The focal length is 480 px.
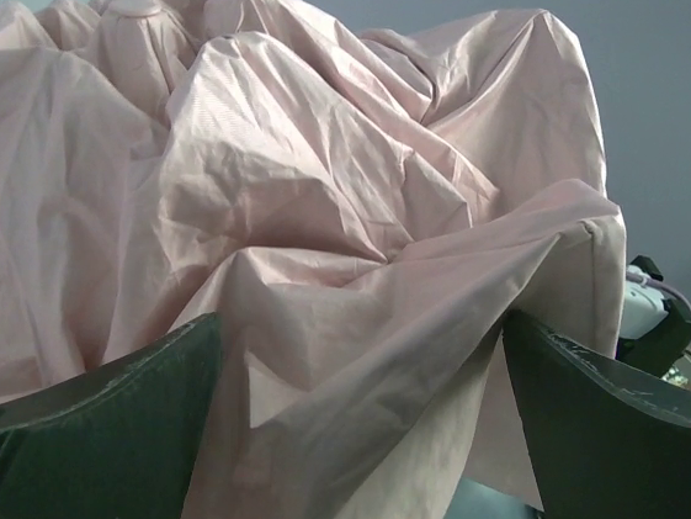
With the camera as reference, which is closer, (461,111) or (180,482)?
(180,482)

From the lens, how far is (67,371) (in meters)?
0.162

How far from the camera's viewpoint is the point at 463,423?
139 millimetres

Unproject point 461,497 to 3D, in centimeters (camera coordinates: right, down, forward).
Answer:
(17.5, 36.0, 71.4)

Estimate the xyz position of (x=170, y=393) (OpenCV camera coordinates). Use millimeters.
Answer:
(-40, 31, 112)

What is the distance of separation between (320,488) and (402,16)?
0.773 meters

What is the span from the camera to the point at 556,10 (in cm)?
65.3

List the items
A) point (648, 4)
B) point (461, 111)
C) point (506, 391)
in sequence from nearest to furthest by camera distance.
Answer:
1. point (506, 391)
2. point (461, 111)
3. point (648, 4)

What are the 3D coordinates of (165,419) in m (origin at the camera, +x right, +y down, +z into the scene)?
(-0.041, 0.036, 0.110)

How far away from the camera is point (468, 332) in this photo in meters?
0.117

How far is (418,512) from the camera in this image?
0.460ft

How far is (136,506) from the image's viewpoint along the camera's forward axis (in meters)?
0.096

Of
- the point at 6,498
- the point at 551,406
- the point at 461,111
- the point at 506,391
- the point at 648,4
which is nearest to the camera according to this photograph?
the point at 6,498

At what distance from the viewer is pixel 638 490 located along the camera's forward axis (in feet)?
0.240

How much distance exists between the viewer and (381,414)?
11.7 centimetres

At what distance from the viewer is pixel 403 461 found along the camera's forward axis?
5.19 inches

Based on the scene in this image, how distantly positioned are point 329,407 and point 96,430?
52mm

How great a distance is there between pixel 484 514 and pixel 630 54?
69.7 cm

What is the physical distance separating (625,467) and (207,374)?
105mm

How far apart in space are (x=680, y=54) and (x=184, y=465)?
753mm

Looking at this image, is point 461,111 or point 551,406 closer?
point 551,406
